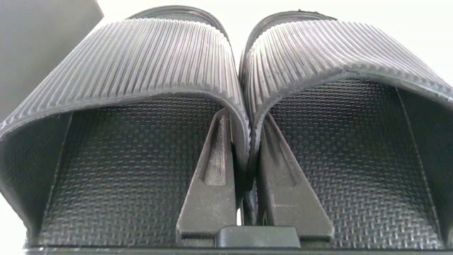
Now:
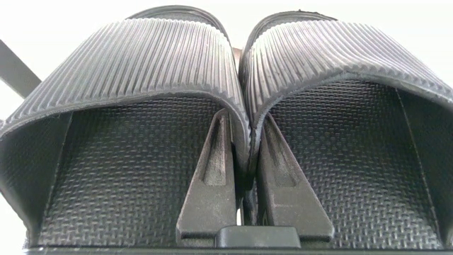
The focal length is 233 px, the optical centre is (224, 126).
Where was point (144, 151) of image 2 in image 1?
moved
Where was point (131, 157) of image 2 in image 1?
moved
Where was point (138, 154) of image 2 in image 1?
moved
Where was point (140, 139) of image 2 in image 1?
moved
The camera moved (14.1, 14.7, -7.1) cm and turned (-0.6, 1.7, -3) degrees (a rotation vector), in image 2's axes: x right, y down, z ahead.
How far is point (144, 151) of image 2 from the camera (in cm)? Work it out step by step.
Same point in image 1: it moved, so can't triangulate
Depth by eye ~ 11.3 cm
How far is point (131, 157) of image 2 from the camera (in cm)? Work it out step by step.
Same point in image 1: it moved, so can't triangulate
Depth by eye ~ 11.2 cm
